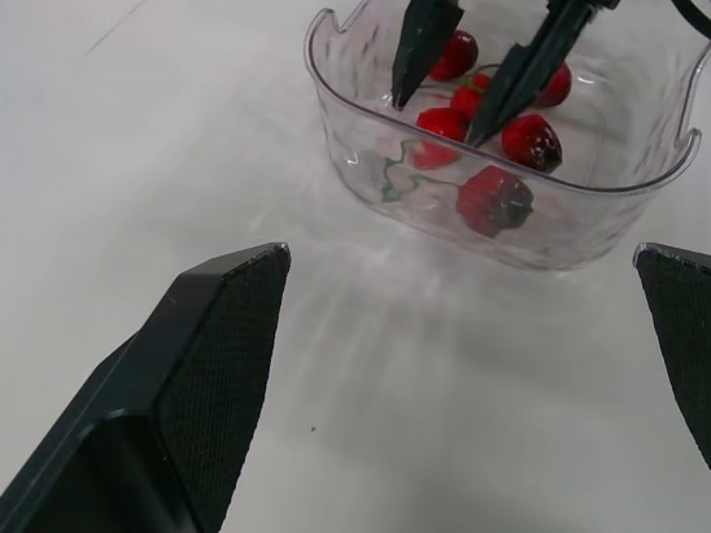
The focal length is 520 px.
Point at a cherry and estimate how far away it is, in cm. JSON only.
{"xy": [459, 56], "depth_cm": 28.5}
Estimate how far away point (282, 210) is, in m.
0.236
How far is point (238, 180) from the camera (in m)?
0.243
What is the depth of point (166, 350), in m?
0.061
